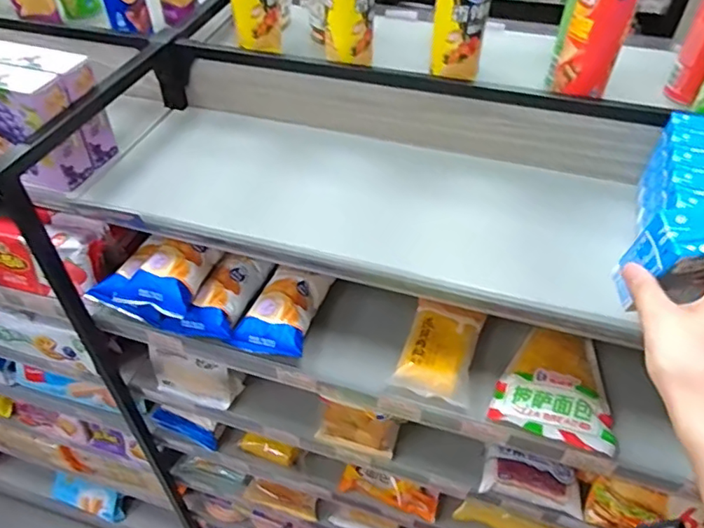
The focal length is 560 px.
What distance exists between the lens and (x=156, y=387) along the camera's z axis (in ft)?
2.960

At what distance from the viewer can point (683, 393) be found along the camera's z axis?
1.241 feet

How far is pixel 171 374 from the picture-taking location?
34.99 inches

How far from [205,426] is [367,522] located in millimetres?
359

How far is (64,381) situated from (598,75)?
1014 millimetres

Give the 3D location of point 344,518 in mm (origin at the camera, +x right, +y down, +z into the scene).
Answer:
(-17, 494, 1064)

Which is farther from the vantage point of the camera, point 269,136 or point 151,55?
point 151,55

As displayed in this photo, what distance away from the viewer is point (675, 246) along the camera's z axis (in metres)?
0.416

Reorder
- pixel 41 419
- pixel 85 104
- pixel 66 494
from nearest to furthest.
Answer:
pixel 85 104 → pixel 41 419 → pixel 66 494

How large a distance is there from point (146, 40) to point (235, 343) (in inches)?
17.34

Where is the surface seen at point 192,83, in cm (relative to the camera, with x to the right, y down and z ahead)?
(-24.5, -27.4, 86.1)

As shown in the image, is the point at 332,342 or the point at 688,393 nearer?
the point at 688,393

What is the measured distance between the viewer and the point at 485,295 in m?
0.613

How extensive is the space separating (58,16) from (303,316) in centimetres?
66.1

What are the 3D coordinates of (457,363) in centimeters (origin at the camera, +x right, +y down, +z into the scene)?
(12.9, 12.5, 69.9)

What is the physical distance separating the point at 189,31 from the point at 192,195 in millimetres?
318

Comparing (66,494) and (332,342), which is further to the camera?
(66,494)

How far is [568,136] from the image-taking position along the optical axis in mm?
776

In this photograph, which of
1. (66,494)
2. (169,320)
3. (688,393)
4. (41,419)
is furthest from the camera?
(66,494)

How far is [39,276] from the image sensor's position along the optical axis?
0.777 m

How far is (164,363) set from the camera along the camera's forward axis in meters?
0.879

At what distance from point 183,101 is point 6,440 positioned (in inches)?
39.21

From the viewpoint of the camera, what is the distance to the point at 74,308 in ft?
2.603
